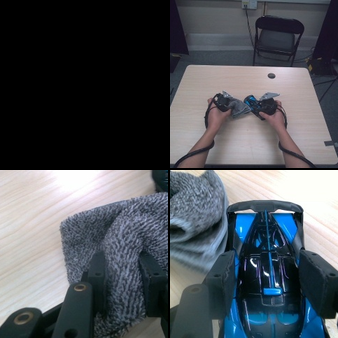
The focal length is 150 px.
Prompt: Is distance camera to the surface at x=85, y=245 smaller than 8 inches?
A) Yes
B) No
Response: A) Yes

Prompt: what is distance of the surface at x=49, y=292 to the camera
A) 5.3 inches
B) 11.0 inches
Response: A) 5.3 inches

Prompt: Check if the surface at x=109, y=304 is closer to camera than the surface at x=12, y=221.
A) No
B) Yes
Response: B) Yes

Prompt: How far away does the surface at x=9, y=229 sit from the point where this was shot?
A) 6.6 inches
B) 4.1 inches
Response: A) 6.6 inches

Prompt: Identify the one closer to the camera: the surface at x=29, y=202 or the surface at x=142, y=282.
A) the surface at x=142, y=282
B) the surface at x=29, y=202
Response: A) the surface at x=142, y=282

